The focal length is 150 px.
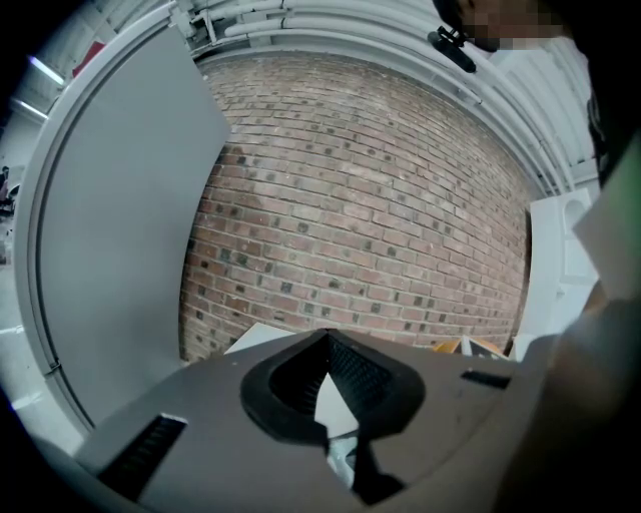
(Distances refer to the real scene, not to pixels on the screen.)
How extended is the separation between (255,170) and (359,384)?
70.2 centimetres

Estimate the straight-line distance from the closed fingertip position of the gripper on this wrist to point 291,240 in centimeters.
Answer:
46.8

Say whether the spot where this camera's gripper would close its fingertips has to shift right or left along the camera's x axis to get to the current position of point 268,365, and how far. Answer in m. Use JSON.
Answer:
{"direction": "left", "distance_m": 0.032}

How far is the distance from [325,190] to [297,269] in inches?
12.46

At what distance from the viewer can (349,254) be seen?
1.834ft

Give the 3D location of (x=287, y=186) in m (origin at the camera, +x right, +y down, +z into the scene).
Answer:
(-0.138, -0.271, 0.551)

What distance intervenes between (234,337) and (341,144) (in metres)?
0.93

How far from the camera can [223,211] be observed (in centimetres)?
53.5

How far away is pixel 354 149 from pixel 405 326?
0.79 metres

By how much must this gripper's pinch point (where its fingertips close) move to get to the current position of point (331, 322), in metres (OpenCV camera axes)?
(0.022, 0.201, 0.443)

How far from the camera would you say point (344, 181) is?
561 mm

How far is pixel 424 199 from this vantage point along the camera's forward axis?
579 millimetres

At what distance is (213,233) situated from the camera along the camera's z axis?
0.53 meters

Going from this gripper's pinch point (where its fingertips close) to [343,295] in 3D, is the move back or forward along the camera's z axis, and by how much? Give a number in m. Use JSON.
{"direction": "forward", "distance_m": 0.447}

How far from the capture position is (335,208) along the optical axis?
1.830 ft

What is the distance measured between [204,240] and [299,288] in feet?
1.45

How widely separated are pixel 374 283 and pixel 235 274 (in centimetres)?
53.6

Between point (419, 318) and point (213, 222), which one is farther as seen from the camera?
point (419, 318)

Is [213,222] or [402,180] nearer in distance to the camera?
[213,222]

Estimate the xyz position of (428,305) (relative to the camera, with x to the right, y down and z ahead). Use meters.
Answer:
(0.465, 0.217, 0.575)

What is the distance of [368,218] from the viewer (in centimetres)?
56.4

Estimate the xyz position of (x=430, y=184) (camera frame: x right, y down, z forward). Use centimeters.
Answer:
(49.9, -33.4, 58.2)

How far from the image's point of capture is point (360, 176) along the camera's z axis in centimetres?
56.5

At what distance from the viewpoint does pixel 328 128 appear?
561 mm
